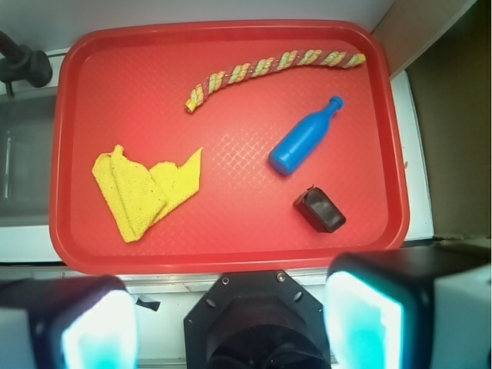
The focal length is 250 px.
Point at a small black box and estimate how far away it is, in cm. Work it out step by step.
Location: (320, 210)
Endpoints: (303, 193), (335, 229)
Size in the image = √((335 - 303)² + (229 - 193)²) = 48 px
True size ≈ 4.9 cm
Depth = focal length × true size / size in the image = 250 × 4.9 / 48 = 25.5 cm
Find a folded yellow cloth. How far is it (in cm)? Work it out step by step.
Location: (147, 188)
Endpoints: (106, 202), (200, 158)
Size in the image = √((200 - 106)² + (202 - 158)²) = 104 px
True size ≈ 11.9 cm
Depth = focal length × true size / size in the image = 250 × 11.9 / 104 = 28.6 cm
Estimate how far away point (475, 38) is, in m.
0.220
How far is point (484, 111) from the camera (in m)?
0.226
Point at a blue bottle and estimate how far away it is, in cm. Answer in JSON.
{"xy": [304, 138], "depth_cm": 27.6}
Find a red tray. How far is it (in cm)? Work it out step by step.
Location: (231, 257)
Endpoints: (53, 151), (399, 143)
Size in the image = √((399 - 53)² + (151 - 143)²) = 346 px
True size ≈ 40.8 cm
Depth = focal length × true size / size in the image = 250 × 40.8 / 346 = 29.5 cm
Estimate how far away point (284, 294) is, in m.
0.256
